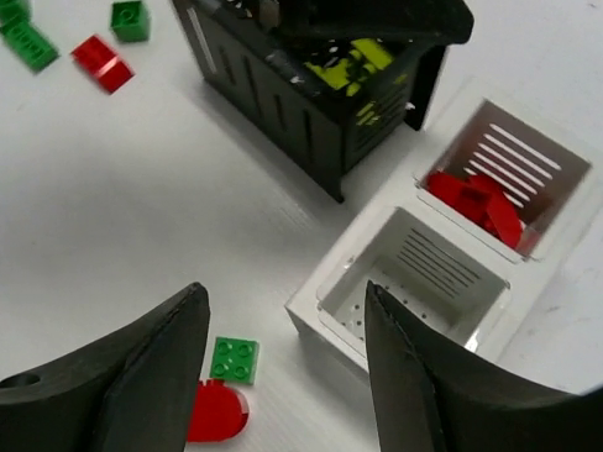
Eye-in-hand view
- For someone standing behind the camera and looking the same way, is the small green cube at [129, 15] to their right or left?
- left
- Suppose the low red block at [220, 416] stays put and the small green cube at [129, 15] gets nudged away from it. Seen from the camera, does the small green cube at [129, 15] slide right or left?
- left
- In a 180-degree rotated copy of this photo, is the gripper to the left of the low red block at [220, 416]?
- yes
